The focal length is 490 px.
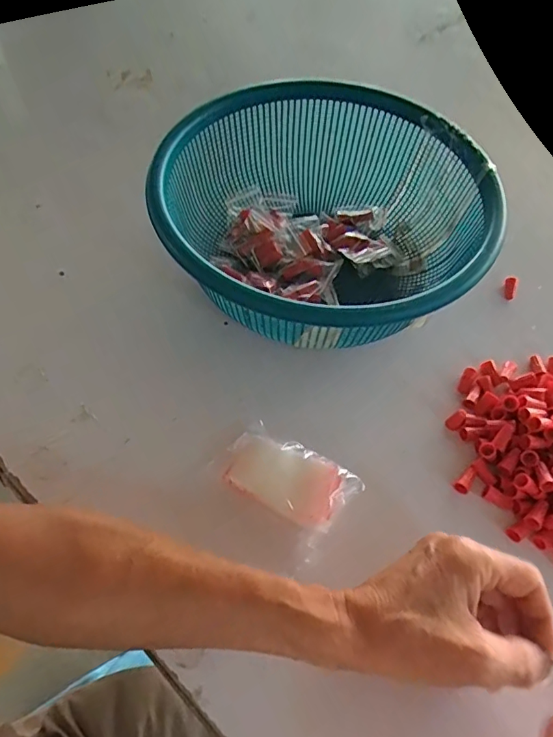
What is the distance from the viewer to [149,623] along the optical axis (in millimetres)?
281

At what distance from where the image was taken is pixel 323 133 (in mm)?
522

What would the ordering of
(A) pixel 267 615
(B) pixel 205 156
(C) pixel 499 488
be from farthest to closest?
(B) pixel 205 156, (C) pixel 499 488, (A) pixel 267 615

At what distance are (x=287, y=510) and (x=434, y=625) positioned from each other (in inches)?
5.15

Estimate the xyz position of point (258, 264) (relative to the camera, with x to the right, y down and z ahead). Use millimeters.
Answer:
(-18, -104, 495)

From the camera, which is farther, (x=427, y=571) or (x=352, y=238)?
(x=352, y=238)

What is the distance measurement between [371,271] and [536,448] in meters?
0.225

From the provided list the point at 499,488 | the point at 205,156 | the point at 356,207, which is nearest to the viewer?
the point at 499,488

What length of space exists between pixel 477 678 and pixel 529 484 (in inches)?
6.14

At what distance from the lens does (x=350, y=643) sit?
0.863 ft

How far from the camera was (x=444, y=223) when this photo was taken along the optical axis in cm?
48.8

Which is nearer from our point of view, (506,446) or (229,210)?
(506,446)

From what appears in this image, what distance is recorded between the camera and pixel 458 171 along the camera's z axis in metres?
0.473

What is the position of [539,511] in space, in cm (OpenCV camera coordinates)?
(19.3, 10.5, 36.3)

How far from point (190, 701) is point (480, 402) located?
312mm

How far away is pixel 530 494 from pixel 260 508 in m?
0.200

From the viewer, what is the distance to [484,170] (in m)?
0.429

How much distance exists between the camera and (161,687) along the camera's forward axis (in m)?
0.422

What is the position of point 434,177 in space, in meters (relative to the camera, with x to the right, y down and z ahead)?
(0.158, -0.191, 0.492)

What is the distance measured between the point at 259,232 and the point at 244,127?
4.11 inches

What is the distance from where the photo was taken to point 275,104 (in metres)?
0.495

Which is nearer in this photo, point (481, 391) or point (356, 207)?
point (481, 391)

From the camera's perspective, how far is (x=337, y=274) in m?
0.481
